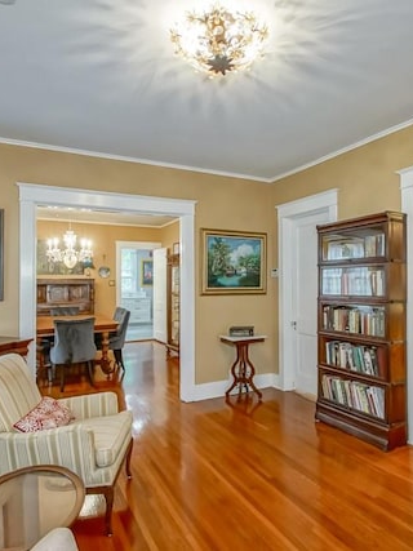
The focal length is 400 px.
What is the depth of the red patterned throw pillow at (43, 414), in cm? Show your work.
Edges: (13, 426), (72, 412)
True size ≈ 37.8 cm
Size in pixels = √((72 − 13)² + (426 − 412)²) = 61 px
Depth = focal length × true size ÷ size in pixels = 400 × 37.8 ÷ 61 = 247.9 cm
